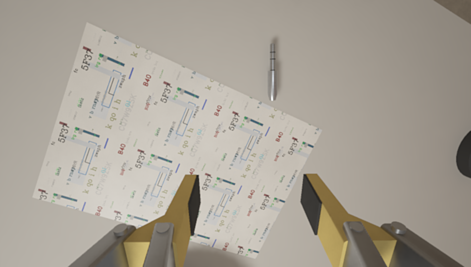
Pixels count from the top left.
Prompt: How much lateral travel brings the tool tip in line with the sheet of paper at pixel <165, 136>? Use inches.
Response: Maybe 4 in to the left.

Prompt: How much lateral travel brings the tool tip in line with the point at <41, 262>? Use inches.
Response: Maybe 10 in to the left.

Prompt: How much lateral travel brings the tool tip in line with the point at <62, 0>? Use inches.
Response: Maybe 7 in to the left.

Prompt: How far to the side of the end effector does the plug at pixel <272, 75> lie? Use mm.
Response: Should be 35 mm to the right.

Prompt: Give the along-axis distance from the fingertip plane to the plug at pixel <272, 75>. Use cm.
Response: 16 cm ahead.

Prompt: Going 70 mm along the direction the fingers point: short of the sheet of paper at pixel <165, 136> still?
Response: yes

